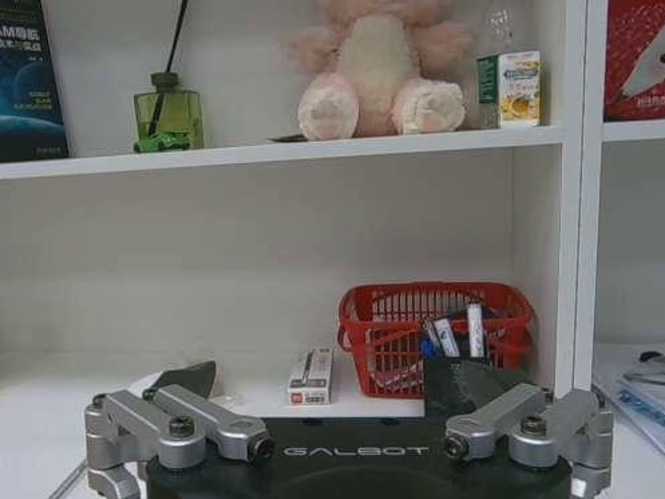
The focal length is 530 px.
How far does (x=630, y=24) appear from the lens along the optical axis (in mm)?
684

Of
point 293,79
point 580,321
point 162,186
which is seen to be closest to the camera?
point 580,321

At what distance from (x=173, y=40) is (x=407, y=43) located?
1.173 ft

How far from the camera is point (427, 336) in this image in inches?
24.82

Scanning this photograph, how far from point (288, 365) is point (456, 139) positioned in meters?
0.46

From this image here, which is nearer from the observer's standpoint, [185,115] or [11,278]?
[185,115]

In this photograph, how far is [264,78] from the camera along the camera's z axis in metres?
0.83

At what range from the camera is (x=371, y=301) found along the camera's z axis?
0.87 meters

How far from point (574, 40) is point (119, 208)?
0.71 m

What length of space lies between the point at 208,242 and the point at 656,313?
705 mm

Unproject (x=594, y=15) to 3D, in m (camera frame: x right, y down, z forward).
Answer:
(0.257, -0.230, 0.541)

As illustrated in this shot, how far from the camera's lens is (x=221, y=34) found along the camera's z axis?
2.692 ft

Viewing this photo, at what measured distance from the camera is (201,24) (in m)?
0.82

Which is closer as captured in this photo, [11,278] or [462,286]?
[462,286]

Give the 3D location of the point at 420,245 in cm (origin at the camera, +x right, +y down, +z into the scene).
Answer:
(13.9, -0.5, 85.8)

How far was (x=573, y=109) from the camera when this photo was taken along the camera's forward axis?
22.08 inches

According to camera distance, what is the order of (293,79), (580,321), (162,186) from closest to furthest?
1. (580,321)
2. (293,79)
3. (162,186)

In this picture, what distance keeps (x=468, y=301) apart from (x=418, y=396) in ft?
0.61

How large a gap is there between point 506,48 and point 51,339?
0.89 m

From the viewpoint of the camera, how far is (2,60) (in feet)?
2.55

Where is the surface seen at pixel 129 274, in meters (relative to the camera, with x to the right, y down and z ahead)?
(-0.353, 0.045, 0.929)

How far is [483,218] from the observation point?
0.84 m

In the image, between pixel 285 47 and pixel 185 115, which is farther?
pixel 185 115
